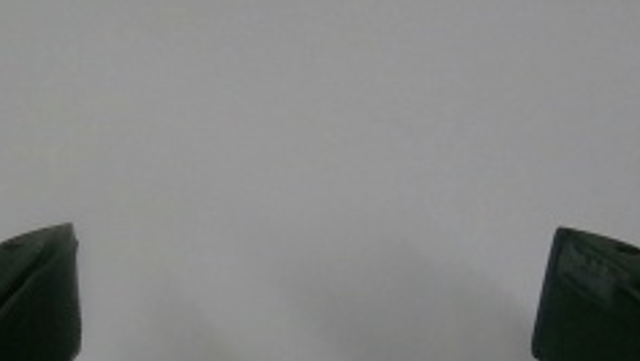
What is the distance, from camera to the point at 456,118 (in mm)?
205

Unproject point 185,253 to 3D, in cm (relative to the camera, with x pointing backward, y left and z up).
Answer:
(-16.8, 3.9, -2.1)

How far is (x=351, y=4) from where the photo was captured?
0.262m

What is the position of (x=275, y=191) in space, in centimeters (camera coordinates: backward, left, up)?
(-18.4, 1.4, -0.4)

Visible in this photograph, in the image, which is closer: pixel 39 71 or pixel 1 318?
pixel 1 318

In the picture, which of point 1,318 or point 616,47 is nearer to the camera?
point 1,318

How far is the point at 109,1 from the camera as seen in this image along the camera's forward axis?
27.9 cm

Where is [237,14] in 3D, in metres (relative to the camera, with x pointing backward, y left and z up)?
(-0.262, 0.037, 0.072)

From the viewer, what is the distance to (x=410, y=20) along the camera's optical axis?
25.1 cm

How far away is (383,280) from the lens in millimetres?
159

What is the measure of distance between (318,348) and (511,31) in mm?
155

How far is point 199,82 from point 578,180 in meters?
0.135

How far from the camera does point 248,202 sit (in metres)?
0.182

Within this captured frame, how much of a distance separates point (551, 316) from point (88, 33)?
0.233 metres

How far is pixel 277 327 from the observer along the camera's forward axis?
0.150 m

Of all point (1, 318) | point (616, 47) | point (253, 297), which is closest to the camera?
point (1, 318)

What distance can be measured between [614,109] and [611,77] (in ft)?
0.059

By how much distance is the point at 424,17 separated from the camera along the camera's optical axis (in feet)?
0.825

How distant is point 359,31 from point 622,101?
98 millimetres

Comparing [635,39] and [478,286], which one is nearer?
[478,286]

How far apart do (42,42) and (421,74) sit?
0.165m

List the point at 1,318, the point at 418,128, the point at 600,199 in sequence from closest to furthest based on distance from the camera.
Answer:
the point at 1,318 < the point at 600,199 < the point at 418,128

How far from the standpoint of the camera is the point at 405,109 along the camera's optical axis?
8.26 inches
